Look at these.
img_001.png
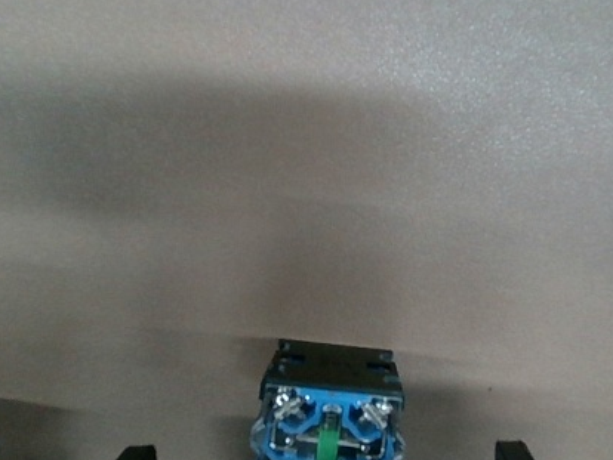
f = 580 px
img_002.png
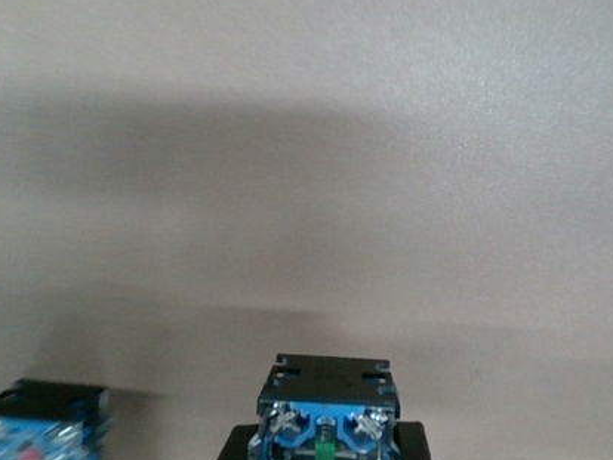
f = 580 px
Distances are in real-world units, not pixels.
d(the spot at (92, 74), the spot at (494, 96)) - 137mm
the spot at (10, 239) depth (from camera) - 216mm
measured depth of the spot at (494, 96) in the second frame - 193mm
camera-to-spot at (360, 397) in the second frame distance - 146mm
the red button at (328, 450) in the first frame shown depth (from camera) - 137mm
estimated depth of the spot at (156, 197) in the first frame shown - 155mm
